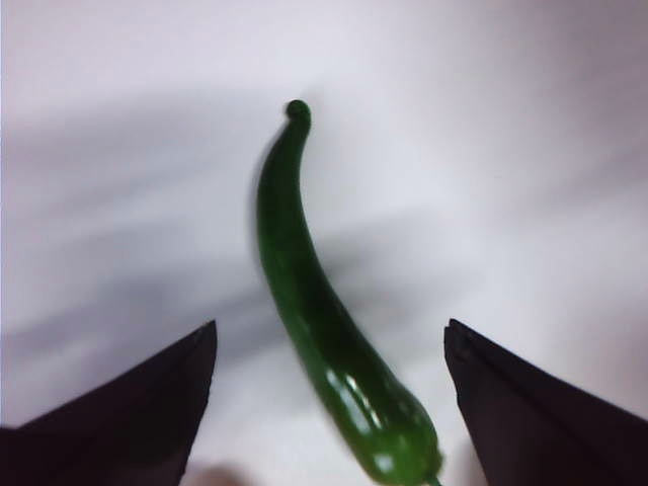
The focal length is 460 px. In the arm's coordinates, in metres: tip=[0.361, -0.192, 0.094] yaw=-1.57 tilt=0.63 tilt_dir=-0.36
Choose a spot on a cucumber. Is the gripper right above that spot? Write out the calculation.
Cucumber: at (305, 274)
Going straight down, the gripper lands at: (303, 339)
Offset right in the image ~ 0.001 m
Offset up in the image ~ 0.025 m
Image right, in the arm's axes = (cos(yaw), sin(yaw)) = (cos(-1.57), sin(-1.57)) = (0.001, -1.000)
Image up, in the arm's axes = (-sin(yaw), cos(yaw)) = (1.000, 0.001)
Move = offset right * image right + offset up * image up = 0.001 * (0.001, -1.000) + 0.025 * (1.000, 0.001) = (0.025, -0.001) m
New position = tip + move = (0.361, -0.192) + (0.025, -0.001) = (0.386, -0.193) m
Distance to move = sqrt(0.025**2 + (-0.001)**2) = 0.025 m
Lined up (within 0.02 m)? 0.025 >= 0.02, so no
